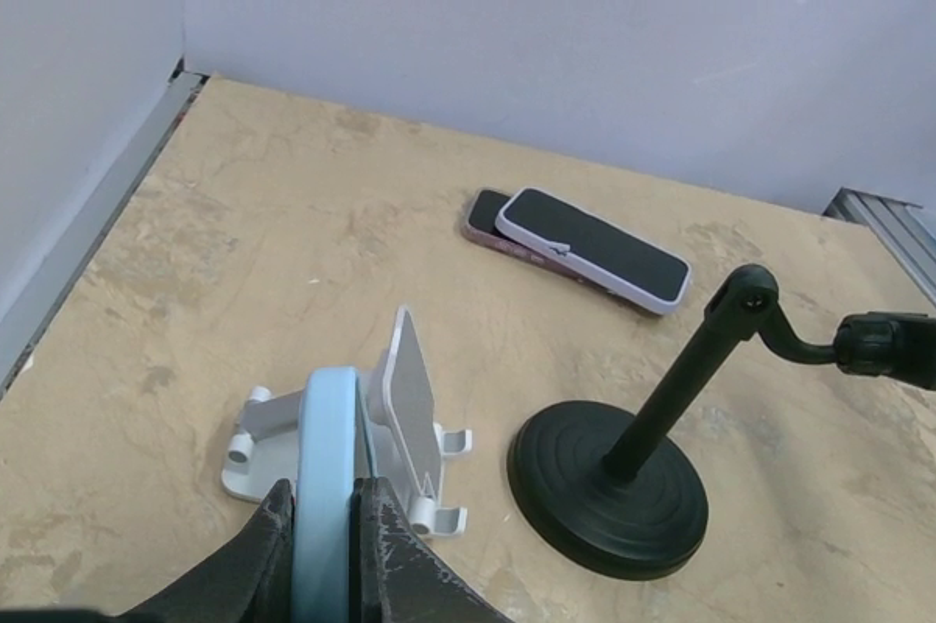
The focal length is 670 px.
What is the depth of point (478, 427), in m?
0.40
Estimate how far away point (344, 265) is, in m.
0.48
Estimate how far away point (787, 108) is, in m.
0.69
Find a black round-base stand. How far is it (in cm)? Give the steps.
Pixel: (623, 525)
Edges: (519, 431), (694, 550)
Size in pixels = sqrt((694 - 519)^2 + (550 - 431)^2) = 212 px
Actual size ≈ 10.8 cm
Depth = focal length * actual size / size in pixels = 670 * 10.8 / 212 = 34.1 cm
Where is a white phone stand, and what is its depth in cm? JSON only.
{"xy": [411, 443], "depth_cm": 29.2}
